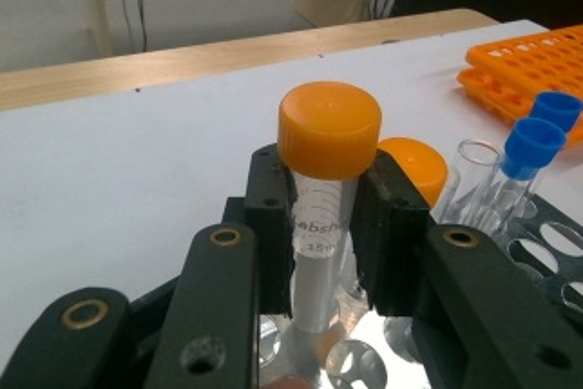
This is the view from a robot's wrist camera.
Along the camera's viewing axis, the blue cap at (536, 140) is 13 centimeters out.
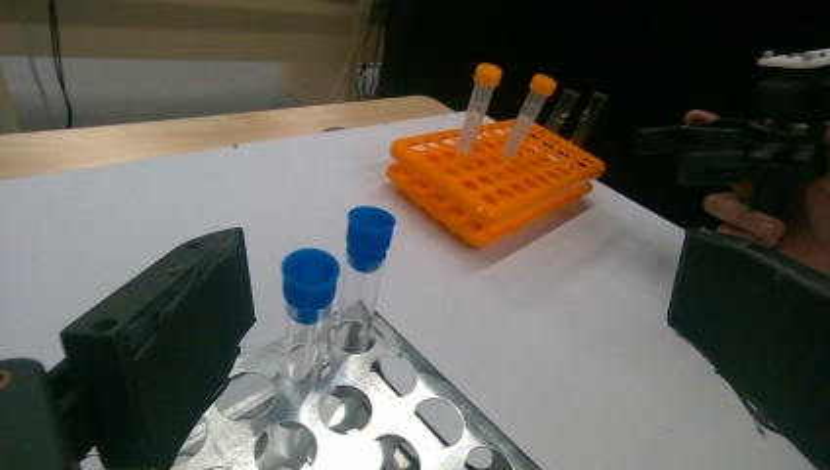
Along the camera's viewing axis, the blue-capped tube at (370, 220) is 15 centimeters out.
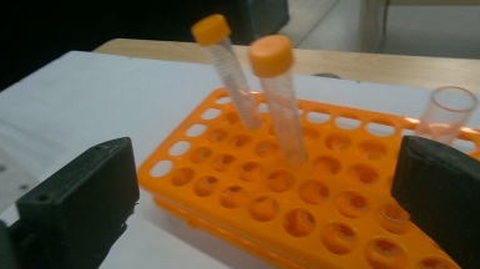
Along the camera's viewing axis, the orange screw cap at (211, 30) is 16 centimeters out.
